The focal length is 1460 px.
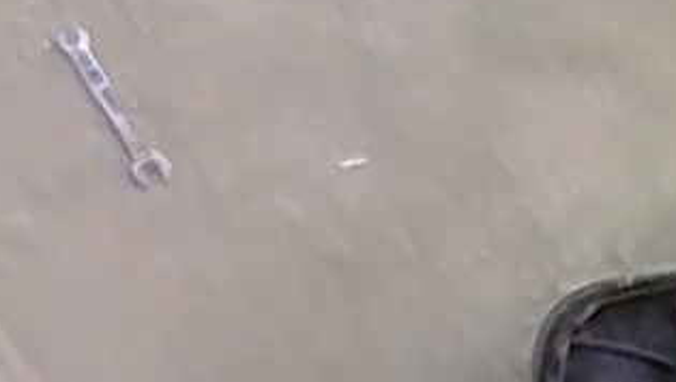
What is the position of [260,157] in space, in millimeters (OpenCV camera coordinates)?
(-46, -20, 871)

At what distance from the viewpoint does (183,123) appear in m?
0.884

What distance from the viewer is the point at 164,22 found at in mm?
920

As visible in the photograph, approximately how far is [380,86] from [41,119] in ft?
0.679

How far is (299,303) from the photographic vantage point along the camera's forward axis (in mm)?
815

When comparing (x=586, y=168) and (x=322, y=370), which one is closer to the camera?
(x=322, y=370)

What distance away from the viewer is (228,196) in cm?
86.0

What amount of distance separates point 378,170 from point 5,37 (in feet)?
0.798

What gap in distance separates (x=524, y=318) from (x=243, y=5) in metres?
0.272

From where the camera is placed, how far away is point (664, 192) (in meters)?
0.881

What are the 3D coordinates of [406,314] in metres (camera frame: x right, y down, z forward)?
(0.038, 0.068, 0.806)

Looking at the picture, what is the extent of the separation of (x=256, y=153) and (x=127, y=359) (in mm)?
150

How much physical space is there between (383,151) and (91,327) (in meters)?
0.201

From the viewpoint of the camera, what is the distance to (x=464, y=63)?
91.4 centimetres

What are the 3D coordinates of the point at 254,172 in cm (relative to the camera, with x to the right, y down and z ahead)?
(-5.0, -1.1, 86.6)

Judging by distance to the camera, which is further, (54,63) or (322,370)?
(54,63)

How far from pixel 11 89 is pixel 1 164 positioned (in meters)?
0.052

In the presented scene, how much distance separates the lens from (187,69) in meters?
0.905

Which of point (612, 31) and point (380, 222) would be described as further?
point (612, 31)

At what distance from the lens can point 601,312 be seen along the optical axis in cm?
74.9

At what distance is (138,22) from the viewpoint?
3.009 feet
